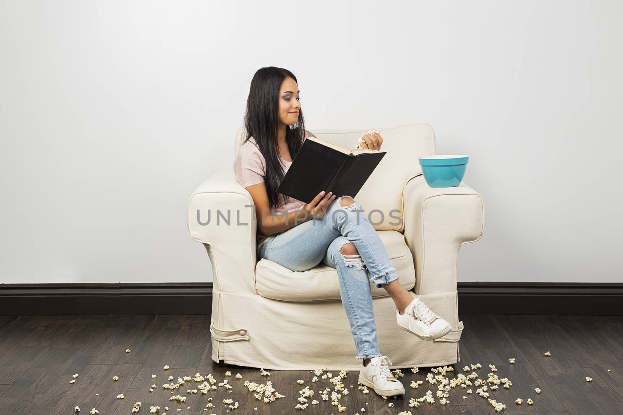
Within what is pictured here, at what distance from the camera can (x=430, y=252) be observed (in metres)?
2.18

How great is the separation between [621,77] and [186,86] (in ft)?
6.38

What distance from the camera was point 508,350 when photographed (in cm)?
238

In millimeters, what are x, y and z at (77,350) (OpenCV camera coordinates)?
(-923, 564, 2396)

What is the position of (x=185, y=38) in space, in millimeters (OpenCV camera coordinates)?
(-561, -754, 2742)

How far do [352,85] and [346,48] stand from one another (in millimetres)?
162

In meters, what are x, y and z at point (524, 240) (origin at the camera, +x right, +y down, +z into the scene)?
(0.99, 0.15, 2.89)

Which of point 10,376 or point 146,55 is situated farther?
point 146,55

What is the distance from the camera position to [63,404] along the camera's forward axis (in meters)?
1.93

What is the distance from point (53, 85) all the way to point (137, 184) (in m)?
0.58

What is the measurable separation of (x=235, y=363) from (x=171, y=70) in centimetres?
135

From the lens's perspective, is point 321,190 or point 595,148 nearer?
point 321,190

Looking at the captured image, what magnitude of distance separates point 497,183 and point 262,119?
1.22 m

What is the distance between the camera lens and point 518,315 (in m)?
2.85

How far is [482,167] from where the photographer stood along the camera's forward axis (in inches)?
112

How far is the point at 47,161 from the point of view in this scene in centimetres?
282

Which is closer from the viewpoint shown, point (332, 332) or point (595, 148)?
point (332, 332)

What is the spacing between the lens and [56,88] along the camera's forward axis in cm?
276

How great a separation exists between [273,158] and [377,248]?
0.52 metres

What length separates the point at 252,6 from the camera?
107 inches

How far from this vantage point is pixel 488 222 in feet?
9.46
